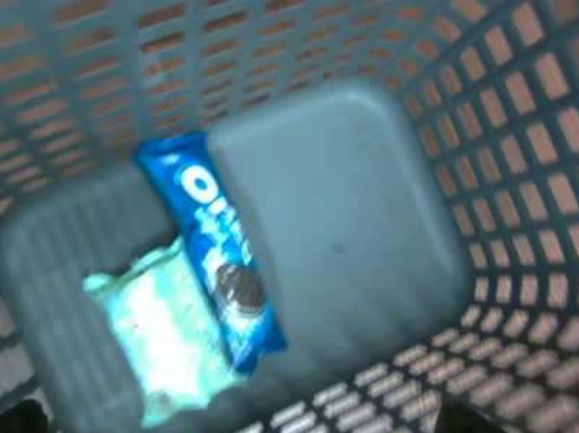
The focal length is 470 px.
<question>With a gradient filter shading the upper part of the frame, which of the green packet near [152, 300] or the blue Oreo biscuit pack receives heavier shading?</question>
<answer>The blue Oreo biscuit pack.</answer>
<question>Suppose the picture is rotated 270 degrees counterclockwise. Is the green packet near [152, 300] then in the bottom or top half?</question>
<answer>Top.</answer>
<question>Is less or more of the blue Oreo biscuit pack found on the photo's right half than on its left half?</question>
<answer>Less.</answer>
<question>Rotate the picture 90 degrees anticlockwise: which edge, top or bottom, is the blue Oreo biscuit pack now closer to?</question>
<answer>Bottom.</answer>
